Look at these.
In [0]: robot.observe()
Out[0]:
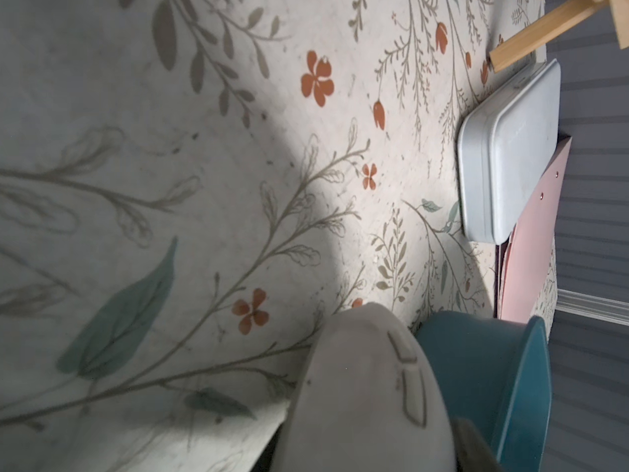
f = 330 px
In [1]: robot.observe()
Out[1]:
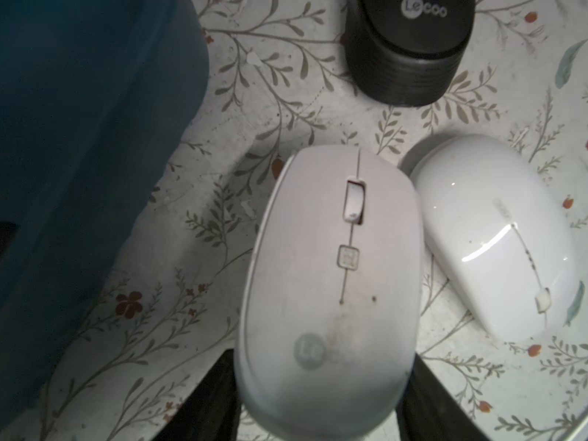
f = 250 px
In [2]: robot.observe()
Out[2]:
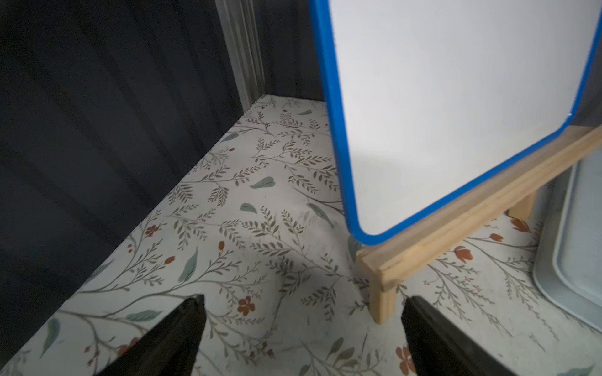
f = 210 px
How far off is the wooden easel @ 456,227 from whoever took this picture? 0.119 metres.
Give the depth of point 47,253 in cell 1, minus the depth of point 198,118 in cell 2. -0.272 metres.
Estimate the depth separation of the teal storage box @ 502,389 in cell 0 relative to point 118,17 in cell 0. 0.061 metres.
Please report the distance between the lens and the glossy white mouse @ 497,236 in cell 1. 0.103 metres.
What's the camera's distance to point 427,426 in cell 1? 0.064 metres.
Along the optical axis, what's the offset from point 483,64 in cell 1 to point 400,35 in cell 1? -0.028 metres.
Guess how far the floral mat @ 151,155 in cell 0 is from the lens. 0.090 metres.
